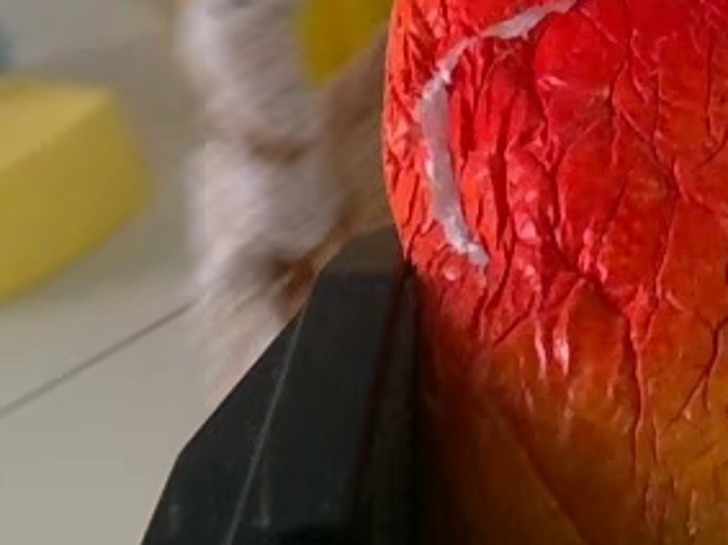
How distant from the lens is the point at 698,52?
0.07m

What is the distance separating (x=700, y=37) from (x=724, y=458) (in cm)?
3.1

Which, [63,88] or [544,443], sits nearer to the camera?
[544,443]

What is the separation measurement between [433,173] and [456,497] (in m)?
0.02

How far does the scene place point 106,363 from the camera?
333 millimetres

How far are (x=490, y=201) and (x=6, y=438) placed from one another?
0.897 feet

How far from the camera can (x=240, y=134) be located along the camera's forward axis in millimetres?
171

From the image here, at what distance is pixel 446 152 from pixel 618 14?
0.02 meters

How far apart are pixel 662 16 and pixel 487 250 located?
0.02 meters

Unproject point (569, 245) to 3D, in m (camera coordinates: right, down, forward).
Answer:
(0.014, -0.002, 0.071)

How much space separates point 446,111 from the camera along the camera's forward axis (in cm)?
7.9

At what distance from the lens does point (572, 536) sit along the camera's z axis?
0.07 m

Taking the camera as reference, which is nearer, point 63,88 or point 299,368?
point 299,368

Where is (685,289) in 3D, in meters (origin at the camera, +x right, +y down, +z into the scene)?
(0.022, 0.001, 0.067)

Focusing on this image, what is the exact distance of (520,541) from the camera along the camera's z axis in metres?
0.07

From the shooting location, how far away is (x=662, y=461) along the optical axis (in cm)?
6.5

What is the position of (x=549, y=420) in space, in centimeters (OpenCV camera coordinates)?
(1.2, 1.0, 6.8)

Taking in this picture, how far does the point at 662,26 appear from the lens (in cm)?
7.3

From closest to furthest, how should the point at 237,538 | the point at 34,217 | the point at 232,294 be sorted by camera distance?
the point at 237,538
the point at 232,294
the point at 34,217

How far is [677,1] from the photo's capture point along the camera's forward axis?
0.07m

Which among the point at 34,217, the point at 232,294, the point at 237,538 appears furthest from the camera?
the point at 34,217

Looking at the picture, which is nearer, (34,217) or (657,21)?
(657,21)
